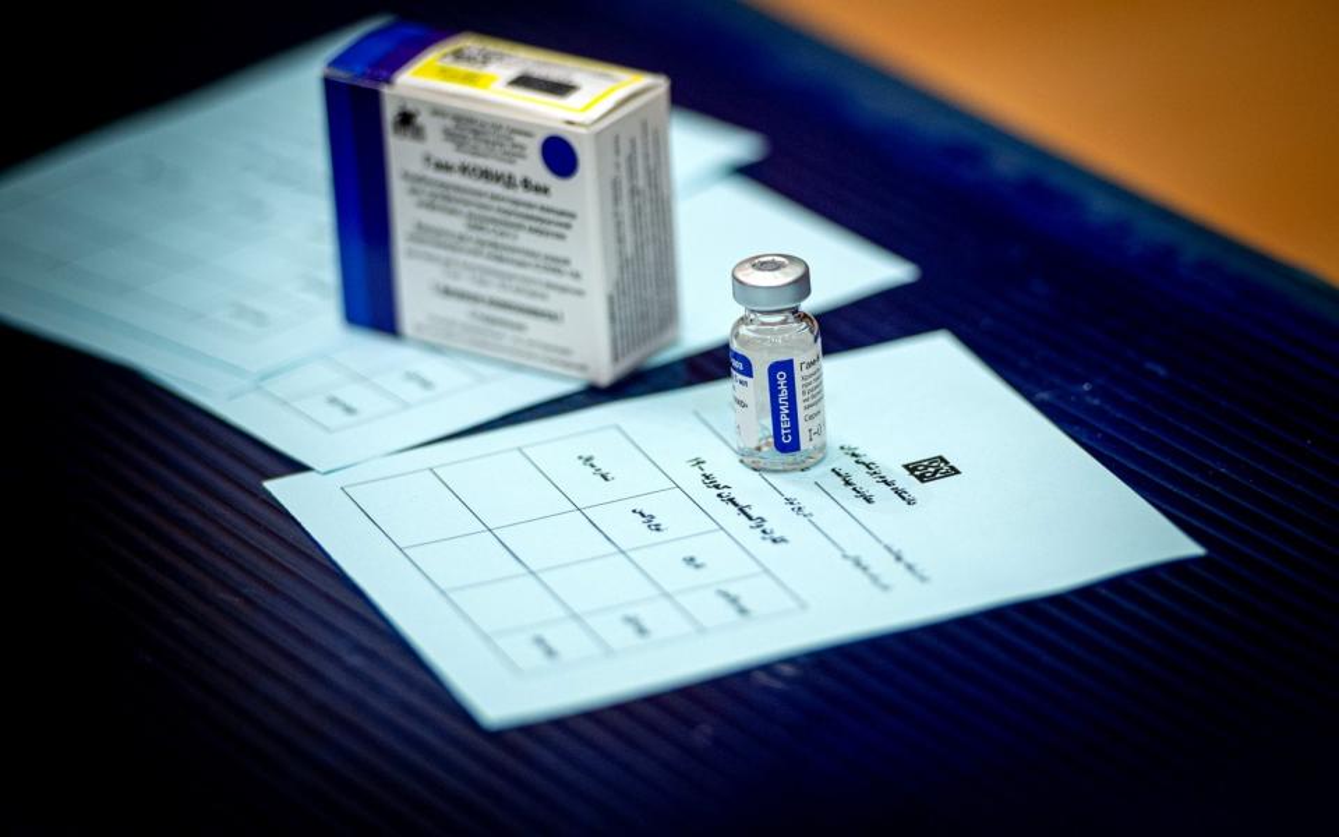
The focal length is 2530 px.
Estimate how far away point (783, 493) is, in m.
0.444
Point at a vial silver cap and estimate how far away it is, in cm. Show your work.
Position in the image: (770, 282)
Opposite edges: (731, 285), (808, 279)
Size in pixels = √((808 - 731)² + (285 - 279)²) = 77 px
Real size ≈ 1.3 cm
Depth = focal length × real size / size in pixels = 2530 × 1.3 / 77 = 42.7 cm
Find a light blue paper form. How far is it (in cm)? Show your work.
Position in the image: (720, 534)
Opposite edges: (350, 576), (1124, 486)
Size in pixels = √((1124 - 350)² + (576 - 486)²) = 779 px
Real size ≈ 13.4 cm
Depth = focal length × real size / size in pixels = 2530 × 13.4 / 779 = 43.5 cm
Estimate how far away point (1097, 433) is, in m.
0.459
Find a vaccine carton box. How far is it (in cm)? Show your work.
Position in the image: (504, 200)
Opposite edges: (328, 66), (674, 328)
Size in pixels = √((674 - 328)² + (328 - 66)²) = 434 px
Real size ≈ 8.3 cm
Depth = focal length × real size / size in pixels = 2530 × 8.3 / 434 = 48.4 cm
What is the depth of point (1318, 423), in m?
0.460
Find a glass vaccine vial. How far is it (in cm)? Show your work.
Position in the image: (777, 364)
Opposite edges: (769, 253), (783, 470)
Size in pixels = √((783 - 769)² + (470 - 253)²) = 217 px
Real size ≈ 3.8 cm
Depth = focal length × real size / size in pixels = 2530 × 3.8 / 217 = 44.3 cm
